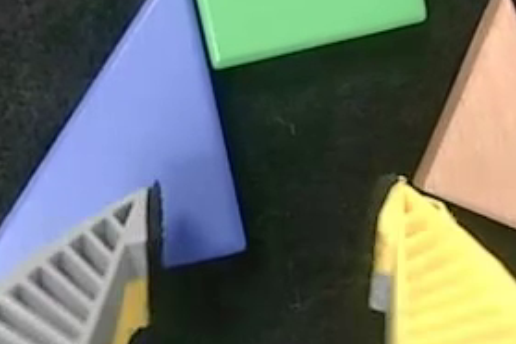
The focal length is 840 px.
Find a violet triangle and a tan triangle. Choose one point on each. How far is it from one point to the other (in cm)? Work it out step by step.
Violet triangle: pixel (137, 154), depth: about 13.1 cm
Tan triangle: pixel (509, 145), depth: about 13.5 cm
Gap across the image: about 5.9 cm
Depth gap = 13.5 - 13.1 = 0.4 cm
Total distance = sqrt(gap across the image^2 + depth gap^2) = sqrt(5.9^2 + 0.4^2) = 5.9 cm
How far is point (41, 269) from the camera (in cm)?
10.6
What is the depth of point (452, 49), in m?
0.14
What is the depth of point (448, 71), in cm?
14.2
